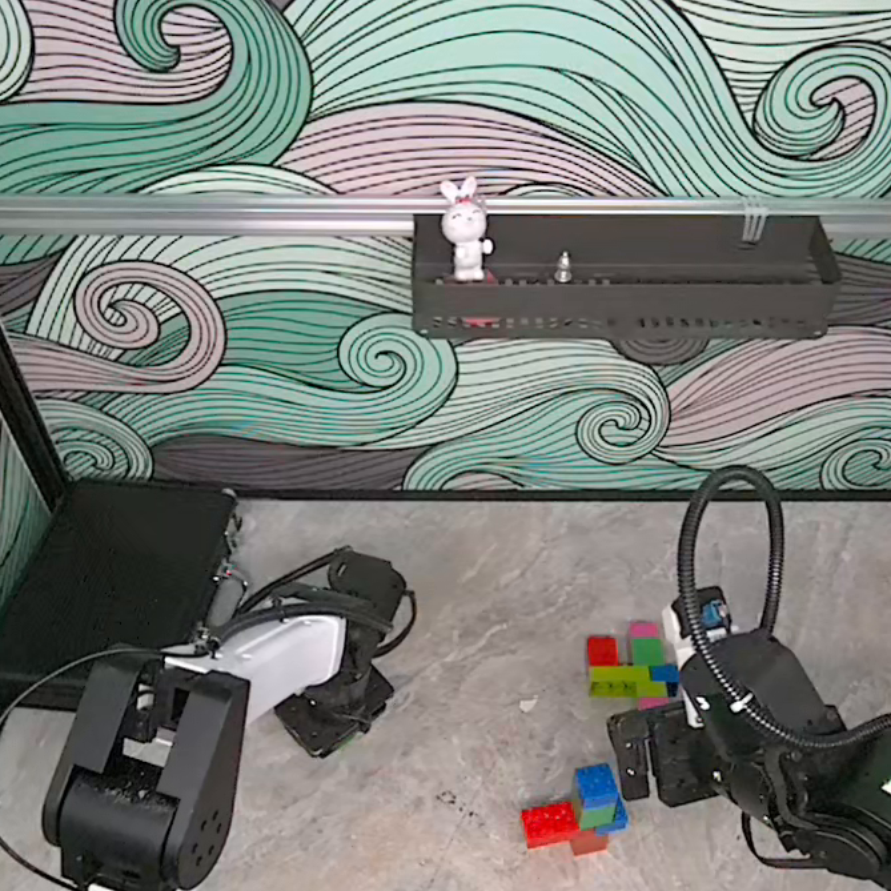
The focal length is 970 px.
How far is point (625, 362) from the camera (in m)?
1.143
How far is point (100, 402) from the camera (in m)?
1.172
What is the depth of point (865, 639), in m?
1.095
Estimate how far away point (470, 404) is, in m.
1.179
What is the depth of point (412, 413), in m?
1.184
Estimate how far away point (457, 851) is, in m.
0.930
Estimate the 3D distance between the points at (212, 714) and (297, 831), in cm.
42.4
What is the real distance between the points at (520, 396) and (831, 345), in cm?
36.4
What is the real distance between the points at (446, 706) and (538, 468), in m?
0.371
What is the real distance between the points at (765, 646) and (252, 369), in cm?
77.7
